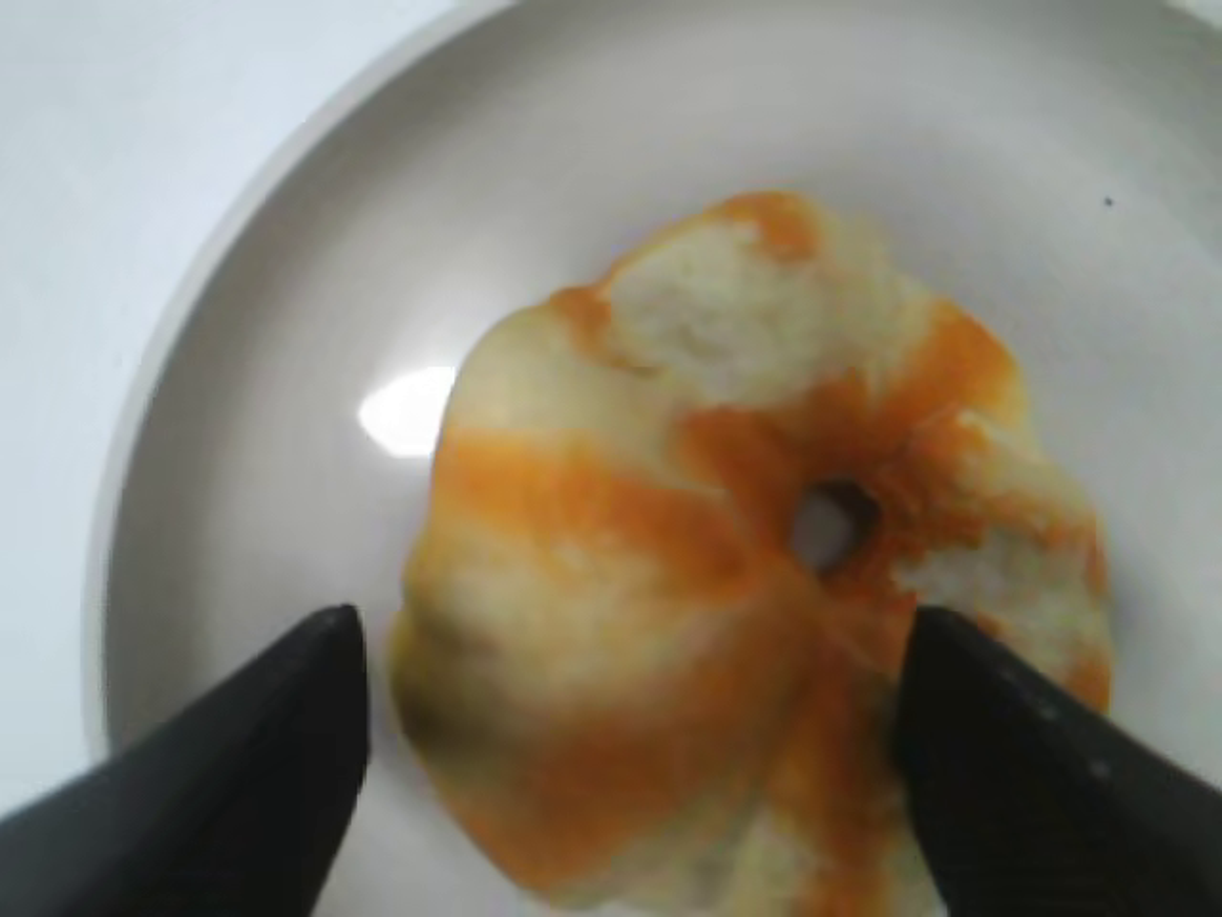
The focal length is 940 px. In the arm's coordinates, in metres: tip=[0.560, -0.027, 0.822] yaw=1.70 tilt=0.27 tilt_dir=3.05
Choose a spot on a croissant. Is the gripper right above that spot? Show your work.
Croissant: at (726, 554)
Spot straight below the gripper: (628, 674)
Offset right in the image ≈ 0.013 m
Offset up in the image ≈ 0.014 m
Image right, in the arm's axes = (cos(yaw), sin(yaw)) = (cos(1.70), sin(1.70)) = (-0.129, 0.992)
Image up, in the arm's axes = (-sin(yaw), cos(yaw)) = (-0.992, -0.129)
Move = offset right × image right + offset up × image up = 0.013 × (-0.129, 0.992) + 0.014 × (-0.992, -0.129) = (-0.016, 0.011) m
Goal = tip + move = (0.560, -0.027) + (-0.016, 0.011) = (0.544, -0.016) m
Distance to move = √((-0.016)² + 0.011²) = 0.019 m
Lined up (within 0.02 m)? 0.019 < 0.02, so yes
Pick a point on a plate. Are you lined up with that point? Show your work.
Plate: at (270, 383)
Spot straight below the gripper: (628, 674)
Offset right in the image ≈ -0.053 m
Offset up in the image ≈ 0.034 m
Image right, in the arm's axes = (cos(yaw), sin(yaw)) = (cos(1.70), sin(1.70)) = (-0.129, 0.992)
Image up, in the arm's axes = (-sin(yaw), cos(yaw)) = (-0.992, -0.129)
Move = offset right × image right + offset up × image up = -0.053 × (-0.129, 0.992) + 0.034 × (-0.992, -0.129) = (-0.027, -0.057) m
Goal = tip + move = (0.560, -0.027) + (-0.027, -0.057) = (0.533, -0.084) m
Distance to move = √((-0.027)² + (-0.057)²) = 0.063 m
Lined up (within 0.02 m)? 0.063 ≥ 0.02, so no
